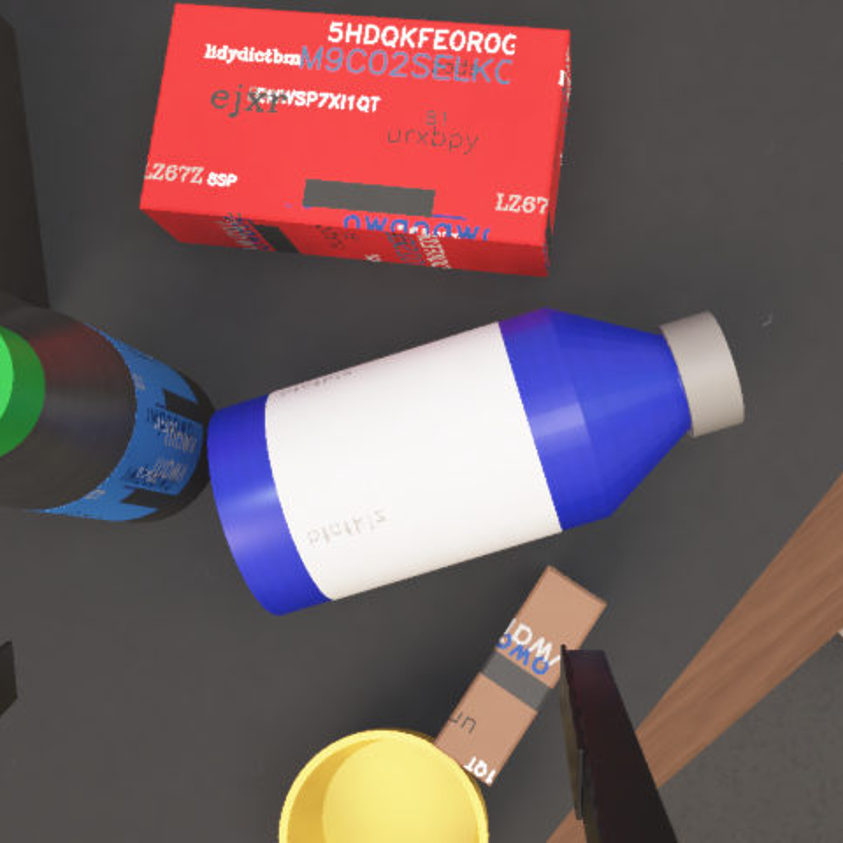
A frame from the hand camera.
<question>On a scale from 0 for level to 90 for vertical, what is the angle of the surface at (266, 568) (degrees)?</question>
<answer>39 degrees</answer>
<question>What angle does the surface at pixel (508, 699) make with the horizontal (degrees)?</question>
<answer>0 degrees</answer>
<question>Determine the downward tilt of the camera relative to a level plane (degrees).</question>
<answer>78 degrees</answer>
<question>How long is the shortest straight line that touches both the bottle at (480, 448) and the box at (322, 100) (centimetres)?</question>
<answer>1.7 centimetres</answer>
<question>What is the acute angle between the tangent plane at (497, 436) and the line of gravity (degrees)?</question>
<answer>81 degrees</answer>
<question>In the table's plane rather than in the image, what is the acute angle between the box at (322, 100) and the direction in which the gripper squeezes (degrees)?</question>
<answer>7 degrees</answer>
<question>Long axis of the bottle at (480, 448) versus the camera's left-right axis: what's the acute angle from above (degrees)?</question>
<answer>16 degrees</answer>
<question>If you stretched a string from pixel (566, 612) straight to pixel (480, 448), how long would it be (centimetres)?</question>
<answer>4.6 centimetres</answer>
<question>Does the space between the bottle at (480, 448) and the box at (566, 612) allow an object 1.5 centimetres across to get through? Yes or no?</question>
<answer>no</answer>
